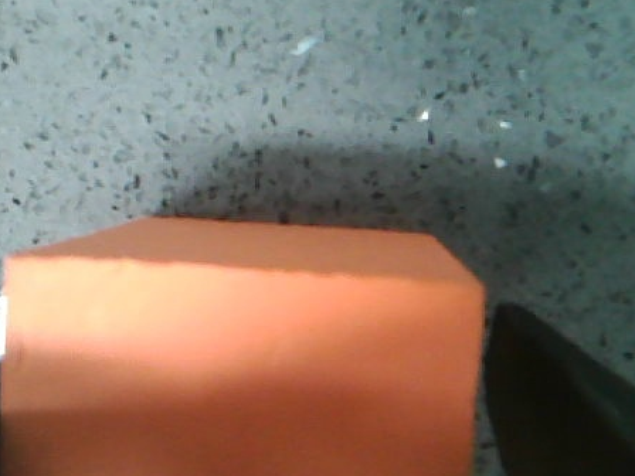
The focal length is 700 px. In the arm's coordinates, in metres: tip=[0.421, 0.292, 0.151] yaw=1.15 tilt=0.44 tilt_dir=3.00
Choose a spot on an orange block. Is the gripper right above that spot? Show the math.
Orange block: pixel (237, 376)
Where the gripper would land: (299, 364)
Error right in the picture ~ -0.003 m
Error up in the picture ~ 0.005 m
Picture right, in the arm's axes = (cos(yaw), sin(yaw)) = (cos(1.15), sin(1.15)) = (0.408, 0.913)
Picture up, in the arm's axes = (-sin(yaw), cos(yaw)) = (-0.913, 0.408)
Move = error right * picture right + error up * picture up = -0.003 * (0.408, 0.913) + 0.005 * (-0.913, 0.408) = (-0.006, -0.001) m
Target = tip + move = (0.421, 0.292) + (-0.006, -0.001) = (0.415, 0.291) m
Length of the move = sqrt((-0.006)**2 + (-0.001)**2) = 0.006 m
Lined up (within 0.02 m)? 0.006 < 0.02, so yes
